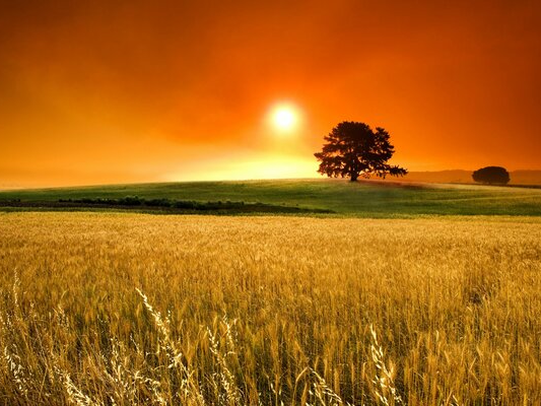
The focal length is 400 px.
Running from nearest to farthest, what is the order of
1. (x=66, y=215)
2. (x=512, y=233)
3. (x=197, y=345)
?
(x=197, y=345) < (x=512, y=233) < (x=66, y=215)

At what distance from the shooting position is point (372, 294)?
15.7 feet

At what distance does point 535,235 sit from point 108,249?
1699cm

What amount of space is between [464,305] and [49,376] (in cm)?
439

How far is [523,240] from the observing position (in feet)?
47.2

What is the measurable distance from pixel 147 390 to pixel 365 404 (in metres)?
1.48

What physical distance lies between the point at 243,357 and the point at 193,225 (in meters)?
18.0

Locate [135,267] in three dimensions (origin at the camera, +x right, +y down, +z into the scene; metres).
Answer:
(-2.44, 1.17, 7.23)

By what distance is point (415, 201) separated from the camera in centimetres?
5767

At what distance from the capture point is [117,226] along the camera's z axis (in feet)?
66.8

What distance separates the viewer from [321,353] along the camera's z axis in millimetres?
3361

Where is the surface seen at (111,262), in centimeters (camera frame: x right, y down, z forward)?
(-329, 123, 825)

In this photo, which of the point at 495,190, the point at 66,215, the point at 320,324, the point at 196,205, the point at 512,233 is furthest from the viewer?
the point at 495,190

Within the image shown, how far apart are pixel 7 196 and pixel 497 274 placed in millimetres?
85474

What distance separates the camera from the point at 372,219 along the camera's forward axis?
31.6 meters

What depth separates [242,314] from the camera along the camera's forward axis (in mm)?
4450

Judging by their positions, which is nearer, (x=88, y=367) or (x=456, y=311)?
(x=88, y=367)

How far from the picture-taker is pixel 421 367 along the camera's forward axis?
2968 mm

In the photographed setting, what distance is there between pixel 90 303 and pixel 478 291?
5.35 m

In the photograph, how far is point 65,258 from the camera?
8.56 metres

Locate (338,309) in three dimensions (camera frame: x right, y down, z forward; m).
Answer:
(0.77, 1.19, 4.46)

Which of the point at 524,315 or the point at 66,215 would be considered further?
the point at 66,215

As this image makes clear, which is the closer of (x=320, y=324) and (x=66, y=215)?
(x=320, y=324)
